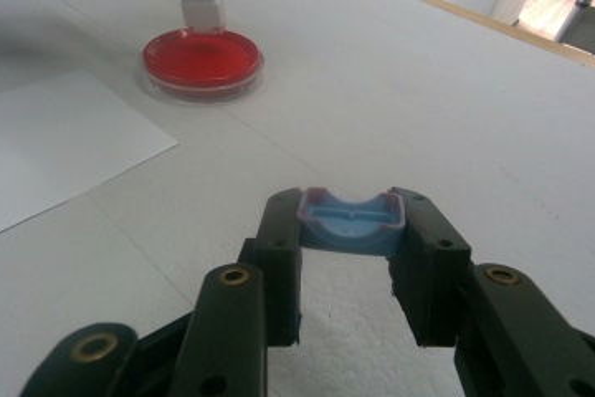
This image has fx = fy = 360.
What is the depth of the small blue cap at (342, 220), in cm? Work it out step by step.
Real size ≈ 2.3 cm
Edge pixels: (299, 218), (404, 225)
Apparent size = √((404 − 299)² + (225 − 218)²) = 105 px
Distance = focal length × real size ÷ apparent size = 360 × 2.3 ÷ 105 = 7.9 cm
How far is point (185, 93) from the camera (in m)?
0.22
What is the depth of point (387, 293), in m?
0.15
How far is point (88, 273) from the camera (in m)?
0.14
